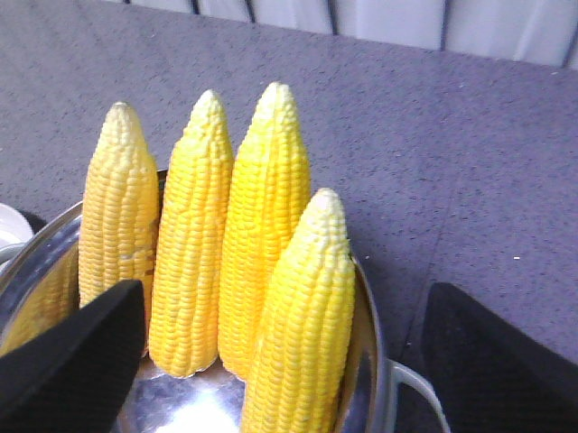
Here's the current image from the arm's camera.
Do I correct left or right to get aligned with the corn at (x=185, y=289)?
left
Would moving the gripper 90 millimetres in its pointing direction leave it still before the corn at (x=185, y=289)?
yes
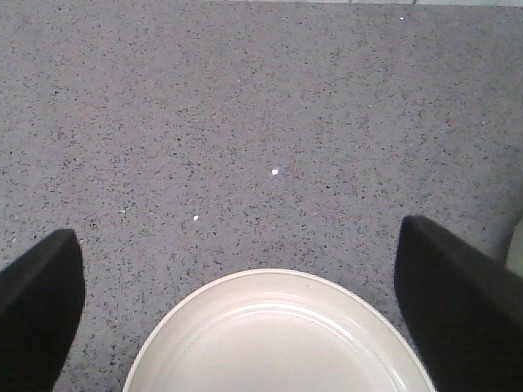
Do I correct left or right to get aligned with the white plate at (x=264, y=329)?
right
Would moving the gripper 290 millimetres in its pointing direction leave it still before the white plate at (x=264, y=329)?
no
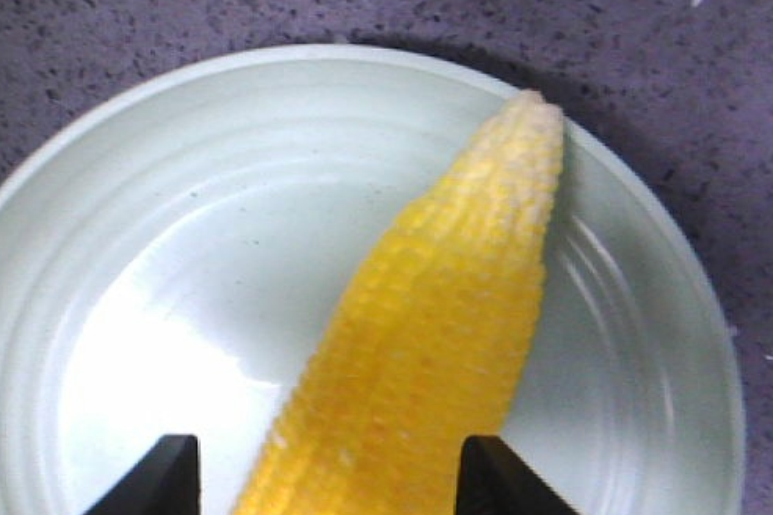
Do I correct left or right to get aligned with the white plate?
left
Would moving the gripper 170 millimetres in its pointing direction leave it still before the white plate?
no
